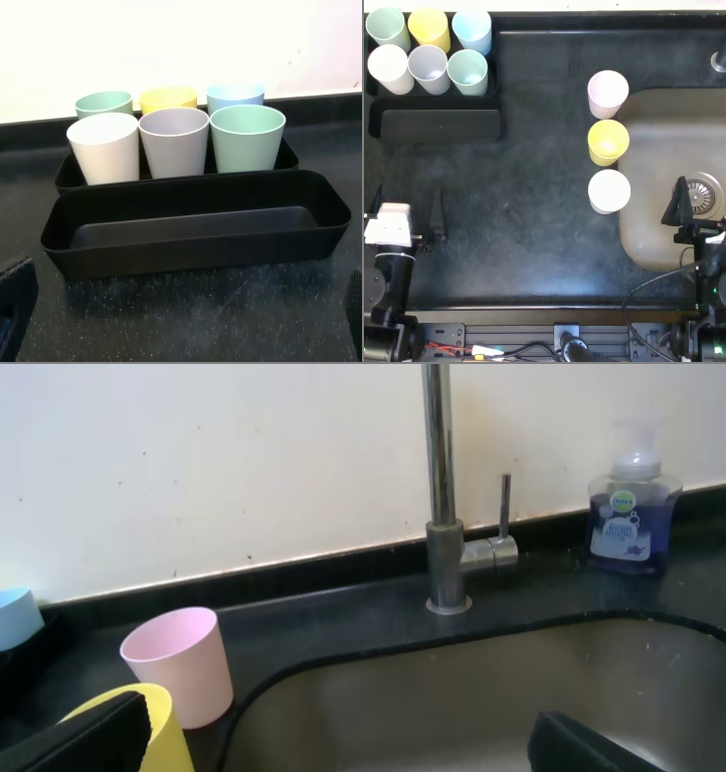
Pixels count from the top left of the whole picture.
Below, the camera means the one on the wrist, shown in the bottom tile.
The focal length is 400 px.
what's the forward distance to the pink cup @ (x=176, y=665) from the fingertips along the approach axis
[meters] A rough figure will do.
0.15 meters.
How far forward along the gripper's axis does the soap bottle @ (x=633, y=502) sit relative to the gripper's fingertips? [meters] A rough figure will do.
0.32 meters.
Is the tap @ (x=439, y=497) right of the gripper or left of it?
Right.
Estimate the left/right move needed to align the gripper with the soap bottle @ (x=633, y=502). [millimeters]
Right 291 millimeters.
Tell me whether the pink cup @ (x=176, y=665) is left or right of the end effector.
Left.
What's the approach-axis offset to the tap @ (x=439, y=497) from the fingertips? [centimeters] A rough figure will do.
31 centimeters.
